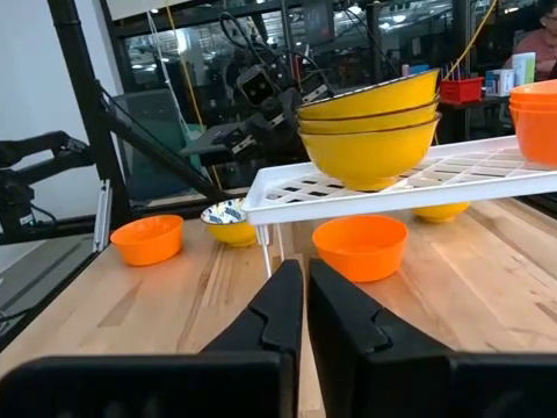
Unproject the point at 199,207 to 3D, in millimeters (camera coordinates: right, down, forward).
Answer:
(-166, -4, 787)

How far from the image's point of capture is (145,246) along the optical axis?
0.58 m

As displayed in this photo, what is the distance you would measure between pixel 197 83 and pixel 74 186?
1408mm

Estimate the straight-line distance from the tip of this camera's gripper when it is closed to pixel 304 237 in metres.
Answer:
0.49

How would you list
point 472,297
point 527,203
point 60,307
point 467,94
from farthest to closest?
point 467,94 > point 527,203 > point 60,307 > point 472,297

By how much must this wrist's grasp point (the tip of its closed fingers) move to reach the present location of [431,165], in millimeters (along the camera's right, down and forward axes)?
(147, -63, 277)

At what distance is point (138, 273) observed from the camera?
0.57 meters

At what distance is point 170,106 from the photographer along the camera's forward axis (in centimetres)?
268.0

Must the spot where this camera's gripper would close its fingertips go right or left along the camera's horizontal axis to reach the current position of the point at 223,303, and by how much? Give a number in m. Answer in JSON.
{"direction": "left", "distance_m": 0.076}

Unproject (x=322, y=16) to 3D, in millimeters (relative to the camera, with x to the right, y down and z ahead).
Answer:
(141, -623, 1222)

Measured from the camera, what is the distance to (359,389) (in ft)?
0.20

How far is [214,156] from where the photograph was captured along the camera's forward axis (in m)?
1.24

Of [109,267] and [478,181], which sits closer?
[478,181]

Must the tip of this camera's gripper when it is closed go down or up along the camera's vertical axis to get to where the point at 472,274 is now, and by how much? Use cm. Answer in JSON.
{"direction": "down", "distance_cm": 5.7}

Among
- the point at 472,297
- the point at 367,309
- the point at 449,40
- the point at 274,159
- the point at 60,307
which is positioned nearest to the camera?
the point at 367,309

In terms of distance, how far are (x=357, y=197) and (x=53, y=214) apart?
804mm

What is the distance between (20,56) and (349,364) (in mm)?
3425

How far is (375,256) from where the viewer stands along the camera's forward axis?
43.6 cm

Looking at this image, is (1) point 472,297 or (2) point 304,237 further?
(2) point 304,237

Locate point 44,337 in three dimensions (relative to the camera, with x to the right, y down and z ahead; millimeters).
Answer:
(-281, 154, 443)

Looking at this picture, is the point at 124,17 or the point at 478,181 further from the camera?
the point at 124,17

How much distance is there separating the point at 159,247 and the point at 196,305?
16.3cm

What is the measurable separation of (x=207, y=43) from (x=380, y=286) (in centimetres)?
338.4

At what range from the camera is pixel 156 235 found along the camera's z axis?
0.66m

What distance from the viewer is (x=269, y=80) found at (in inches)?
22.34

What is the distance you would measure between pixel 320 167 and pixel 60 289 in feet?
1.51

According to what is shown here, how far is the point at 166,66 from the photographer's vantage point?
3375 mm
